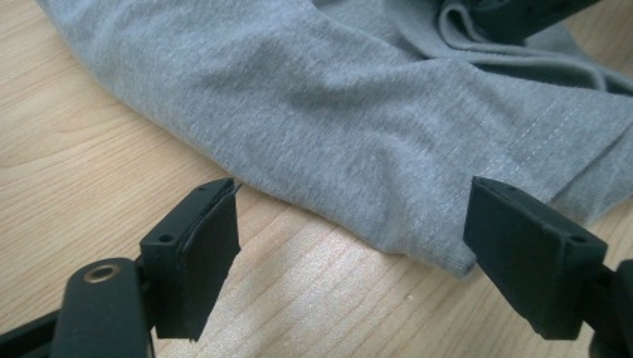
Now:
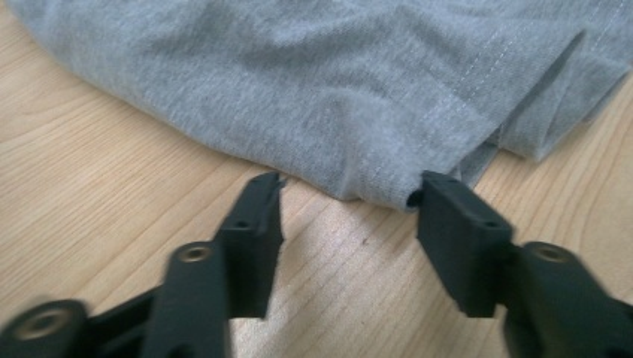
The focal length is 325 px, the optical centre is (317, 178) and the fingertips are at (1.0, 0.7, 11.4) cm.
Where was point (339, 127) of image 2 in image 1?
[384, 176]
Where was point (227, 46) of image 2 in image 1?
[276, 85]
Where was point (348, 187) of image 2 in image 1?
[393, 243]
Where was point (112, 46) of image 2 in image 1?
[162, 78]
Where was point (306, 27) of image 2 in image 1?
[357, 71]
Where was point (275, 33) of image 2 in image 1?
[326, 75]
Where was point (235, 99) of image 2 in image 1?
[280, 138]
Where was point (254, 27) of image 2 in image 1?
[306, 69]
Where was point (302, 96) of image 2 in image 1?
[346, 139]
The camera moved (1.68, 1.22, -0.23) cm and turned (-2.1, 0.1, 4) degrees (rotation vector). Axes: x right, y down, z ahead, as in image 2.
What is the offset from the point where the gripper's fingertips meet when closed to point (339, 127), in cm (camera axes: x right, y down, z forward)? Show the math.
Same point in image 1: (384, 176)
Lens distortion: small
Without the rotation = (384, 176) rotated by (2.1, -0.1, -4) degrees = (383, 159)
Parallax in x = 383 - 339 = 44 px
Pixels from centre = 383 - 317 = 66 px
Depth = (focal length * move right - pixels from centre * move ahead) / parallax = (325 * 1.68 - 66 * (-0.23)) / 44 = (546 - (-15.18)) / 44 = 561.18 / 44 = 12.8 cm
Right of the camera = (x - centre x) * depth / focal length = (339 - 317) * 12.8 / 325 = 0.9 cm
Down from the camera = (y - centre y) * depth / focal length = (127 - 178) * 12.8 / 325 = -2.0 cm
From the fingertips = (right, down, depth) - fingertips = (0.9, -2.0, 12.8) - (1.0, 0.7, 11.4) = (-0.1, -2.7, 1.4) cm
Between the fingers? no
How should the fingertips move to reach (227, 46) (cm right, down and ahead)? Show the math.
Same point in image 1: (276, 85)
Lens distortion: small
Without the rotation = (276, 85) rotated by (2.1, -0.1, -4) degrees = (268, 75)
Parallax in x = 268 - 227 = 41 px
Pixels from centre = 268 - 317 = -49 px
Depth = (focal length * move right - pixels from centre * move ahead) / parallax = (325 * 1.68 - (-49) * (-0.23)) / 41 = (546 - 11.27) / 41 = 534.73 / 41 = 13.0 cm
Right of the camera = (x - centre x) * depth / focal length = (227 - 317) * 13.0 / 325 = -3.6 cm
Down from the camera = (y - centre y) * depth / focal length = (46 - 178) * 13.0 / 325 = -5.3 cm
From the fingertips = (right, down, depth) - fingertips = (-3.6, -5.3, 13.0) - (1.0, 0.7, 11.4) = (-4.6, -6.0, 1.6) cm
Between the fingers? no
